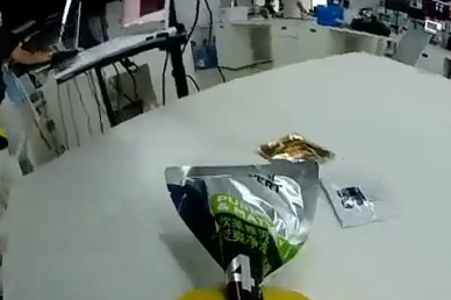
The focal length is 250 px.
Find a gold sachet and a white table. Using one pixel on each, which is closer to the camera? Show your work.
Gold sachet: at (294, 148), depth ≈ 27.8 cm
White table: at (437, 248), depth ≈ 15.2 cm
Depths: 15.2 < 27.8
Answer: white table
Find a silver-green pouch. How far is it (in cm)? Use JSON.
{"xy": [248, 215], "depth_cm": 12.8}
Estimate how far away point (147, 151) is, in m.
0.304
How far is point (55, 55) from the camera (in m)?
0.469
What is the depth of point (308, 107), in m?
0.374
